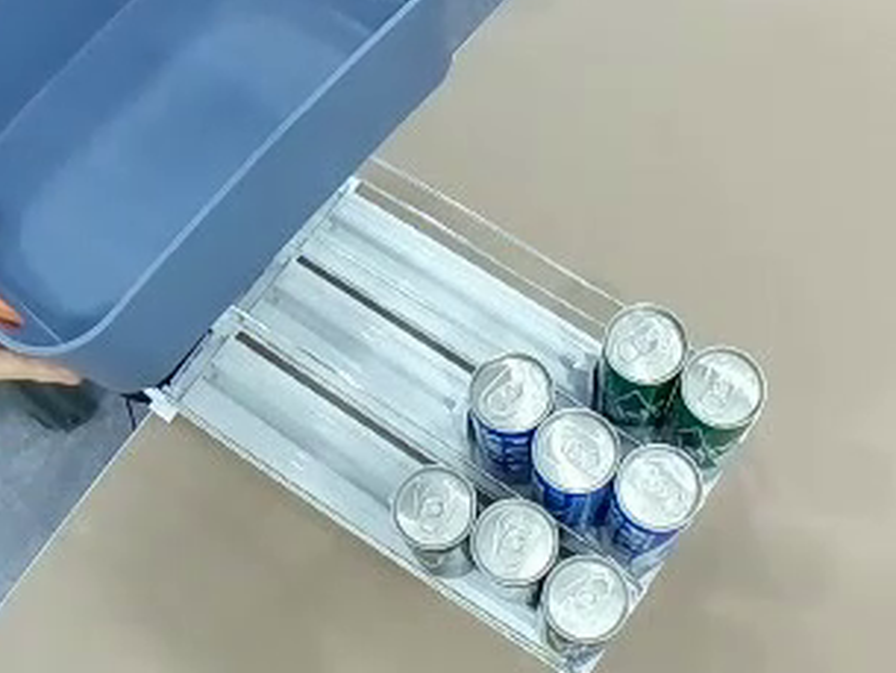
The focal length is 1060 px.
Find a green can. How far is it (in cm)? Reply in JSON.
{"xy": [641, 351], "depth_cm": 62.4}
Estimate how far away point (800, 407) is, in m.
0.76
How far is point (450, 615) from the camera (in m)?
0.73
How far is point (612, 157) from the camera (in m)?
0.82
